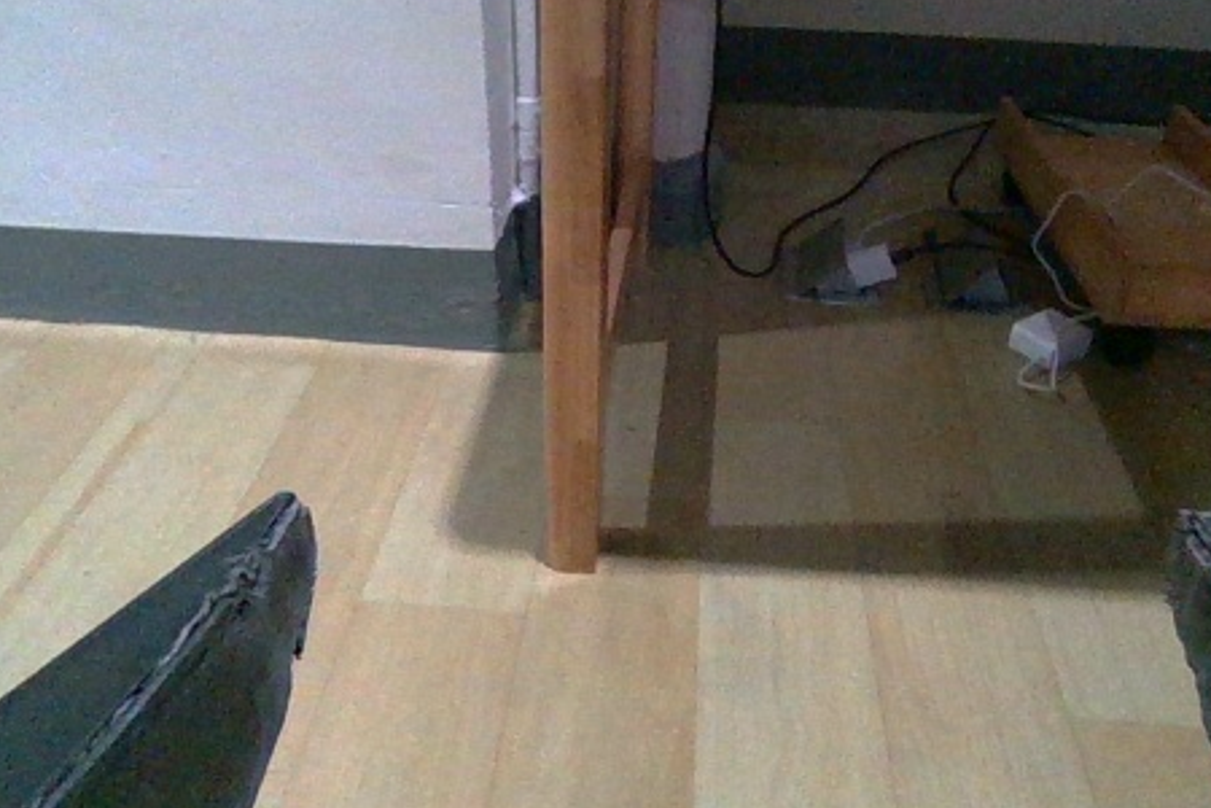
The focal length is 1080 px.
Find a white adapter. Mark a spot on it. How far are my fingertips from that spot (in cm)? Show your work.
Where the fingertips would meet: at (736, 543), depth ≈ 10.2 cm
White adapter: at (1053, 340), depth ≈ 102.8 cm
Ahead = object depth − fingertip depth = 102.8 − 10.2 = 92.6 cm
Right of the fingertips ≈ 38.6 cm
Down from the fingertips ≈ 0.1 cm
Distance = √(ahead² + right² + down²) = √(92.6² + 38.6² + 0.1²) = 100.3 cm
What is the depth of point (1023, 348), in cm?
103.3
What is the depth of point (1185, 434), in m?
0.937
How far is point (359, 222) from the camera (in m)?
0.935
